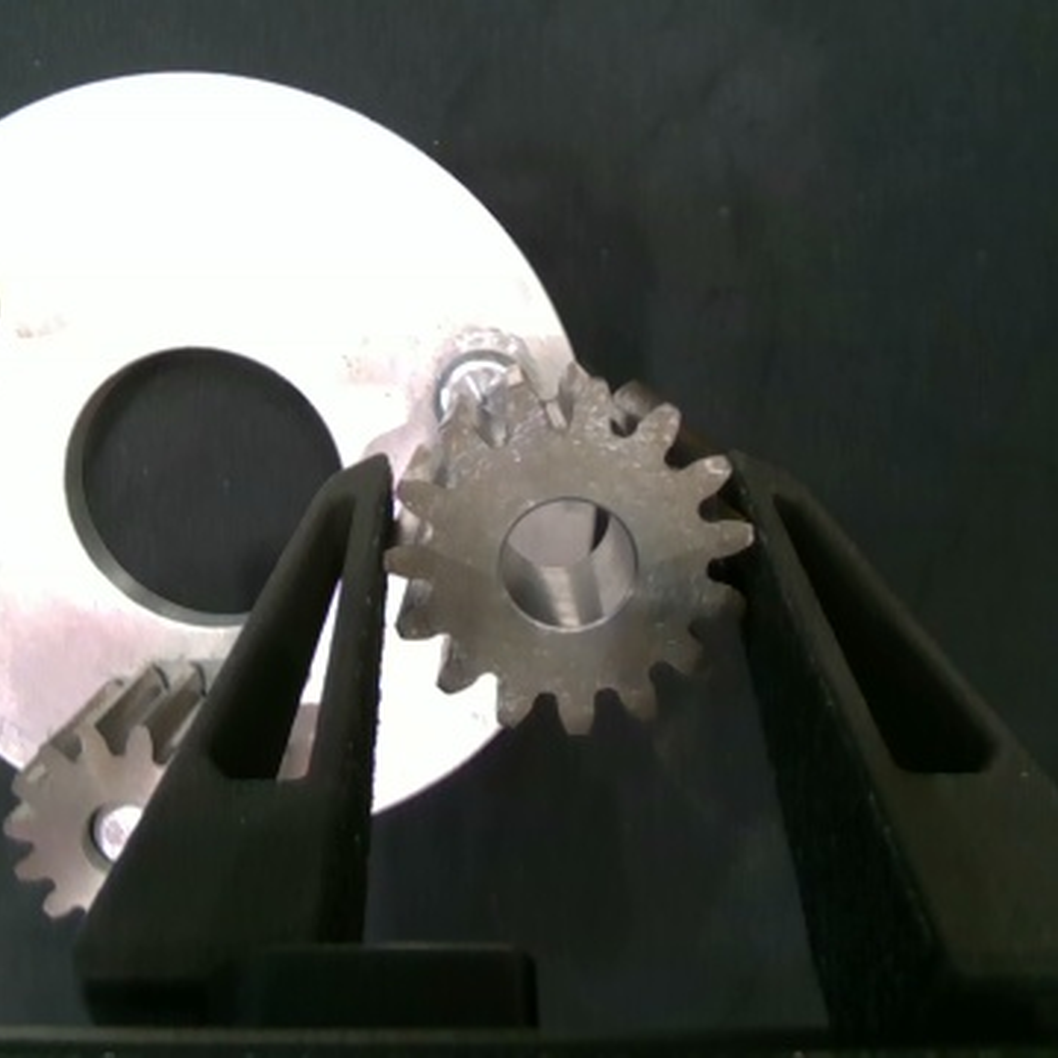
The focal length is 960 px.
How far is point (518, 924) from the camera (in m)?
0.196
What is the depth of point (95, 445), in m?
0.174
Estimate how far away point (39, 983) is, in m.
0.205
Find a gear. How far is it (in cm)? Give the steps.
Location: (515, 498)
Opposite edges: (461, 690), (670, 406)
Size in the image = √((670 − 461)² + (690 − 406)²) = 353 px
Physical size ≈ 3.9 cm
Distance from the camera = focal length × physical size / size in the image = 960 × 3.9 / 353 = 10.6 cm
